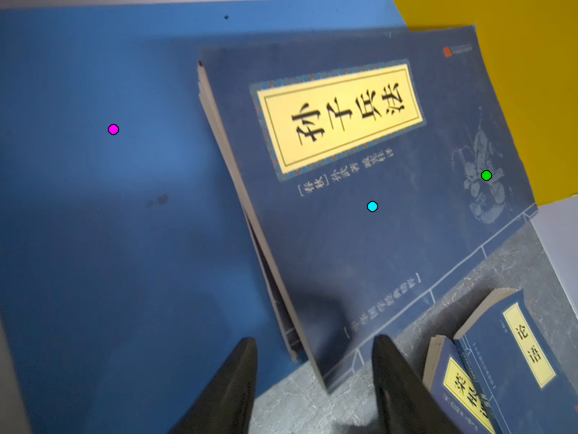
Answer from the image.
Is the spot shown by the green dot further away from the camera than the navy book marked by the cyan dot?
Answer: yes
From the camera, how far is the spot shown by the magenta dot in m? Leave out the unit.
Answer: 0.124
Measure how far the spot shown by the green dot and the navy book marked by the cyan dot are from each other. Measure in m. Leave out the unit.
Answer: 0.096
